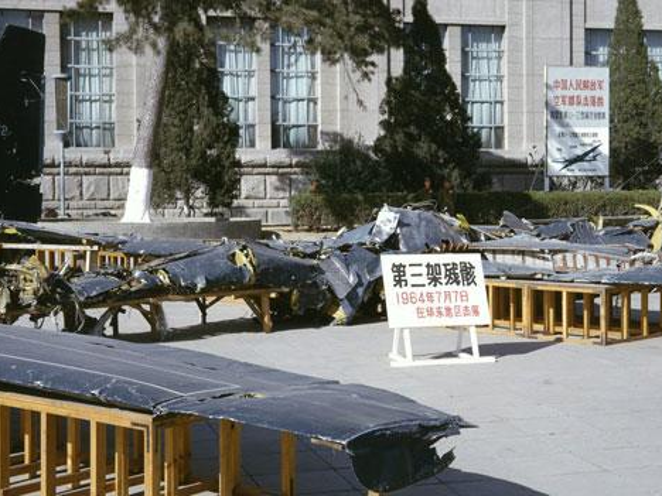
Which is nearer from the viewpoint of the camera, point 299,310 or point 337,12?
point 299,310

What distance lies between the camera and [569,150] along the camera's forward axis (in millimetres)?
32636

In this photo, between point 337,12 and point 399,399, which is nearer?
point 399,399

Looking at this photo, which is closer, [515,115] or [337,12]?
[337,12]

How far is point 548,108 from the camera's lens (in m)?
32.2

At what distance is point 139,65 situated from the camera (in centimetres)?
3326

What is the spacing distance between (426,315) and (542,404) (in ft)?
7.83

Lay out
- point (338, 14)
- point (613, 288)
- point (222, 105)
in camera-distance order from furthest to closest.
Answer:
point (222, 105) → point (338, 14) → point (613, 288)

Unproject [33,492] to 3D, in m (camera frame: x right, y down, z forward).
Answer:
(-1.79, 1.47, 6.87)

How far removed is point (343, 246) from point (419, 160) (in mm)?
16283

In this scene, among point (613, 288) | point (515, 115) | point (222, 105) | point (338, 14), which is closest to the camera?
point (613, 288)

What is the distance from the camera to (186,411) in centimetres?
546

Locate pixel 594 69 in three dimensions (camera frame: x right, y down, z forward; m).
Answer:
(7.52, -5.08, 32.35)

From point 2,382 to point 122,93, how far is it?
27.5 m

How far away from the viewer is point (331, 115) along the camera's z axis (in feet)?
114

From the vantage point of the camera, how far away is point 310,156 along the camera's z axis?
112ft

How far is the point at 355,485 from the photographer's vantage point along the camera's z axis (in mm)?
7006

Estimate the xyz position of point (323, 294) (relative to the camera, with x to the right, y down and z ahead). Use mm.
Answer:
(-102, 612, 14916)

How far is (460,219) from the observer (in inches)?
671

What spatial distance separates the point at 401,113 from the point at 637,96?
8721mm

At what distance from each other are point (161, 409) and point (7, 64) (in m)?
12.0

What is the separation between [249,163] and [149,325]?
1906cm

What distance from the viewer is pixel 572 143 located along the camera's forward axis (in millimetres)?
32635
